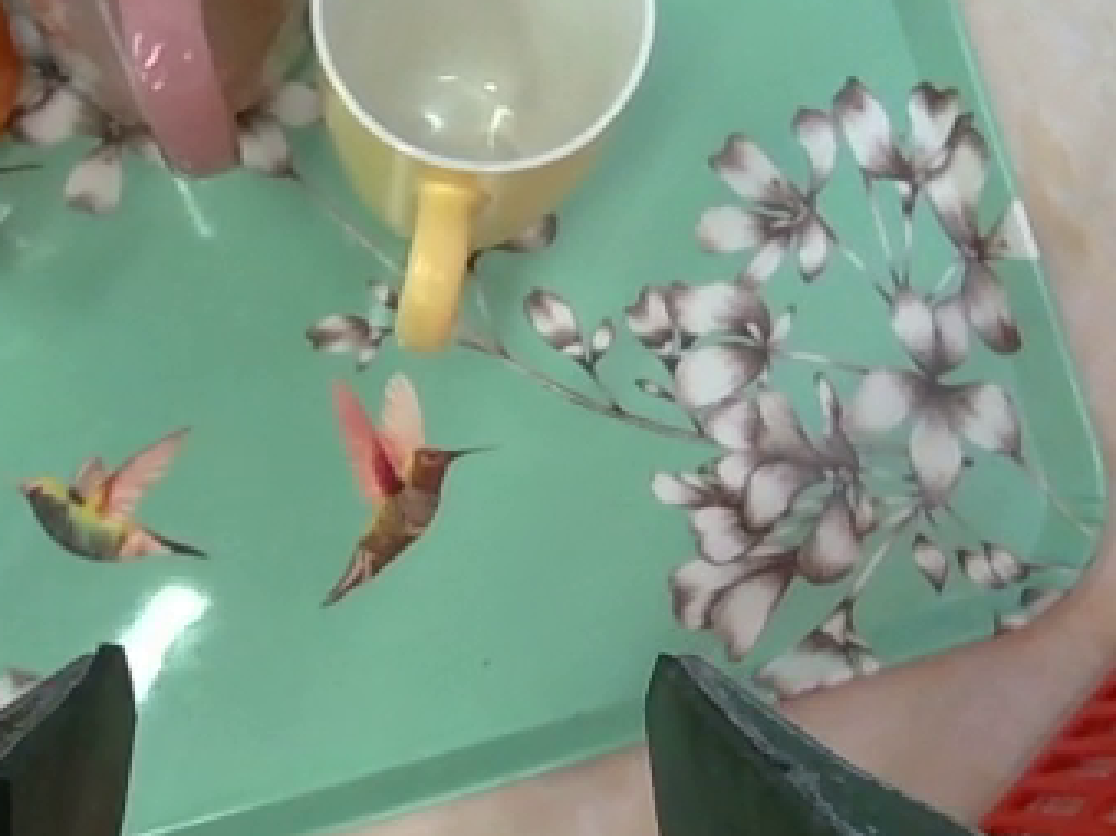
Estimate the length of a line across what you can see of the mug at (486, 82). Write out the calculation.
Physical size: about 8.0 cm
Opposite edges: (333, 134), (652, 27)
Apparent size = sqrt((652 - 333)^2 + (134 - 27)^2) = 336 px
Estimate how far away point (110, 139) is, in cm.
39.8
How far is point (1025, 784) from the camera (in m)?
0.380
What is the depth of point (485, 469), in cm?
39.4
